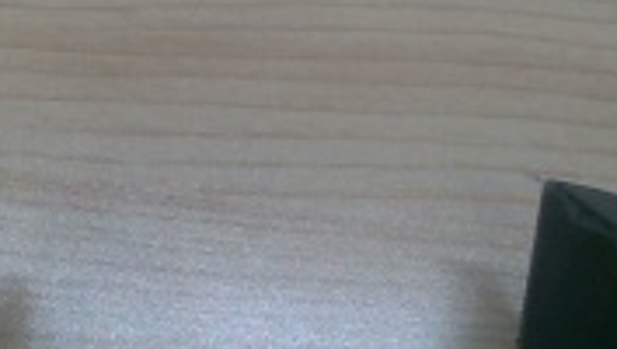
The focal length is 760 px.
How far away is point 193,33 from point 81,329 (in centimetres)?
5.5

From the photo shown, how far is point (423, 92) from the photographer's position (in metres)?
0.131

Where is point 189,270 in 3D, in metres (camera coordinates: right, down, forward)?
(-0.018, 0.014, 0.109)

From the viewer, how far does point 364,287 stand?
112 millimetres

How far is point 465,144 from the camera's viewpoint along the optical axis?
126mm

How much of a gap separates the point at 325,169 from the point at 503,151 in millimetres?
29

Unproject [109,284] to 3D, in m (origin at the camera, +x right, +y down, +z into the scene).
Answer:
(-0.029, 0.016, 0.107)

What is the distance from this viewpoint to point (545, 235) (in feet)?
0.300

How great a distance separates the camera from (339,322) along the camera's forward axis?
109 millimetres

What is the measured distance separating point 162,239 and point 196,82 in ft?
0.096

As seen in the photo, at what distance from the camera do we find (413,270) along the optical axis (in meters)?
0.114

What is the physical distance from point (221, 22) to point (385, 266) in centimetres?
5.1

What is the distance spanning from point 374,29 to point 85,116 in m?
0.053

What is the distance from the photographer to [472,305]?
0.113m

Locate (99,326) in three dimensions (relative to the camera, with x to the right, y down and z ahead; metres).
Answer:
(-0.029, 0.021, 0.103)

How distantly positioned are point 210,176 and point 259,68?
0.074 feet

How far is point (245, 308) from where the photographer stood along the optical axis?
0.353 ft

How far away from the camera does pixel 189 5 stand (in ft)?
0.439
